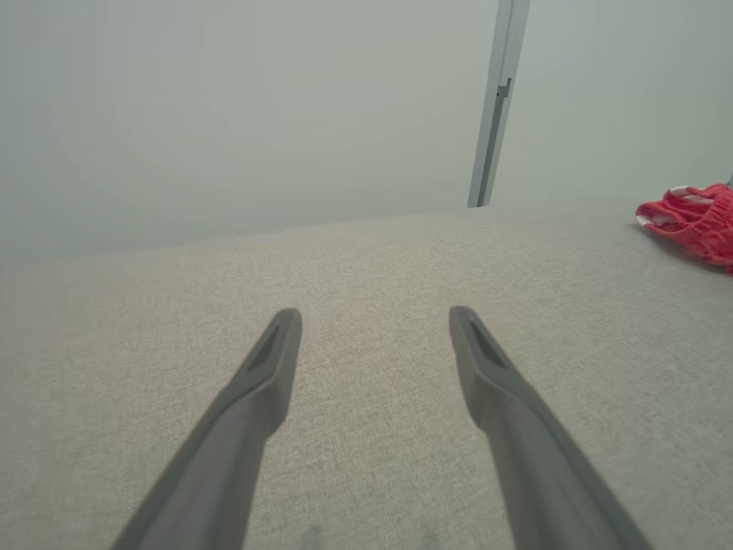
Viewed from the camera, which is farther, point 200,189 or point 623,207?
point 200,189

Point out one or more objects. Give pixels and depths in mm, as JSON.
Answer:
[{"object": "pale wall", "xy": [198, 114], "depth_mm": 596}]

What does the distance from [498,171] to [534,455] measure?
874mm

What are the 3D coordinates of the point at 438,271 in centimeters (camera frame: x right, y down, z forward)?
(6.2, -0.2, 32.4)

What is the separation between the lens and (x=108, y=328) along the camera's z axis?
261mm

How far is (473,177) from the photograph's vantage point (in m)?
0.828

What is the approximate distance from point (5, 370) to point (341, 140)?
58.1cm

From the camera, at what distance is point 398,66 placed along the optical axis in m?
0.660

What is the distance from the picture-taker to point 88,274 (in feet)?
1.076

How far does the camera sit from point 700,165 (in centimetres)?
106.2

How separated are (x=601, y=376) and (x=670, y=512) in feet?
0.254

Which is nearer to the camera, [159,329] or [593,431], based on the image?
[593,431]

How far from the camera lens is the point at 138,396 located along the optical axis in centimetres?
21.0

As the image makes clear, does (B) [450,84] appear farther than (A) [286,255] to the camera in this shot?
Yes

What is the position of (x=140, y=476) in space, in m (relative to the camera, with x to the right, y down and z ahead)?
(-0.102, 0.091, 0.173)

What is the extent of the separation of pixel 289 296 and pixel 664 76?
109.3 cm

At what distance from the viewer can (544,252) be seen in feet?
1.189

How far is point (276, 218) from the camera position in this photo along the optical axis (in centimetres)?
72.4
